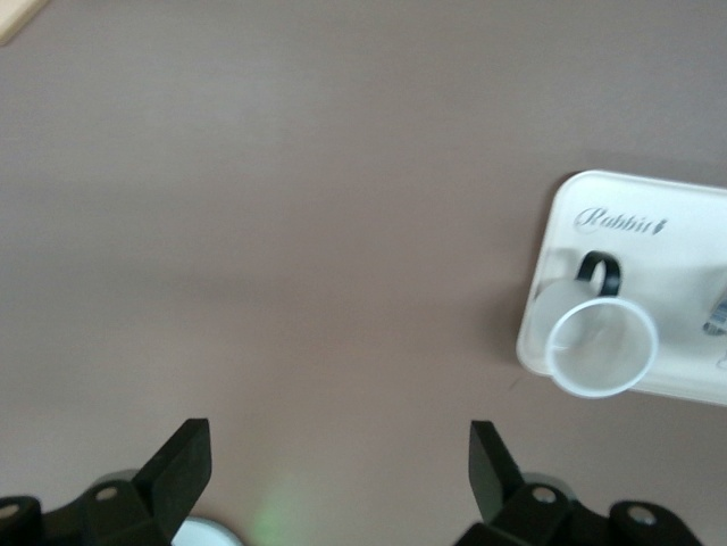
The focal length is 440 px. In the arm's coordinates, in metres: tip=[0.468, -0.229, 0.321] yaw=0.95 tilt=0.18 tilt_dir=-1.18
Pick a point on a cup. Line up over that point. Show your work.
Cup: pixel (596, 338)
Going straight down, the gripper lands at: (386, 262)
Error right in the picture ≈ 0.227 m
Error up in the picture ≈ -0.081 m
Picture right, in the arm's axes = (cos(yaw), sin(yaw)) = (cos(0.95), sin(0.95)) = (0.582, 0.813)
Picture up, in the arm's axes = (-sin(yaw), cos(yaw)) = (-0.813, 0.582)
Move = error right × picture right + error up × picture up = 0.227 × (0.582, 0.813) + (-0.081) × (-0.813, 0.582) = (0.198, 0.137) m
New position = tip + move = (0.468, -0.229) + (0.198, 0.137) = (0.666, -0.092) m
Length of the move = √(0.198² + 0.137²) = 0.241 m
Lined up to begin with (within 0.02 m)? 0.241 ≥ 0.02, so no
